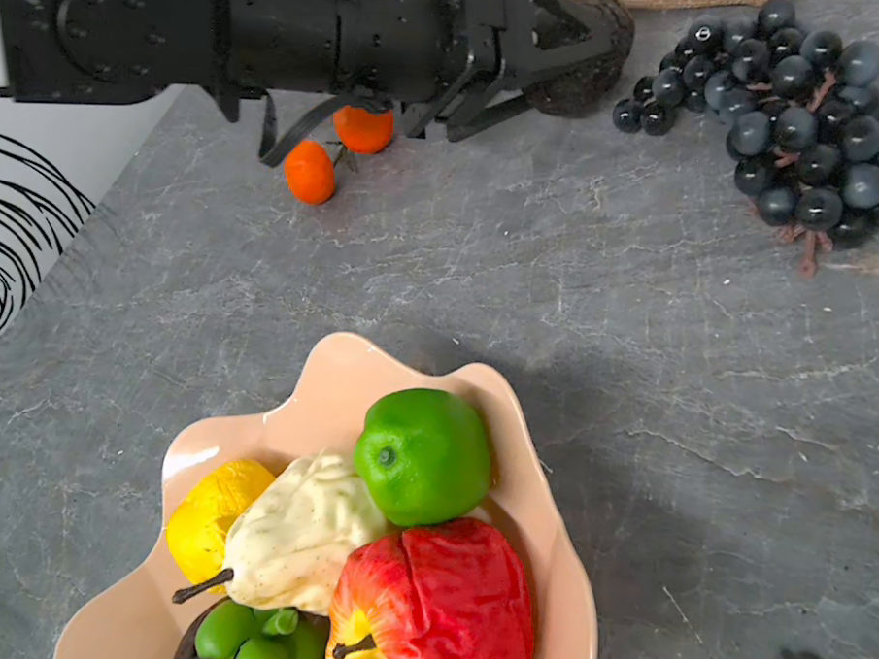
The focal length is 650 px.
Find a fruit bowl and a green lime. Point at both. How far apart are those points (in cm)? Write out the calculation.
Fruit bowl: at (115, 648), depth ≈ 30.0 cm
Green lime: at (425, 458), depth ≈ 23.4 cm
Gap across the image ≈ 17.9 cm
Depth gap = 30.0 − 23.4 = 6.6 cm
Distance = √(gap across the image² + depth gap²) = √(17.9² + 6.6²) = 19.1 cm
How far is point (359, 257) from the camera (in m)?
0.447
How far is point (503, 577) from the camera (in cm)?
23.7
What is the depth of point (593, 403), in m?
0.318
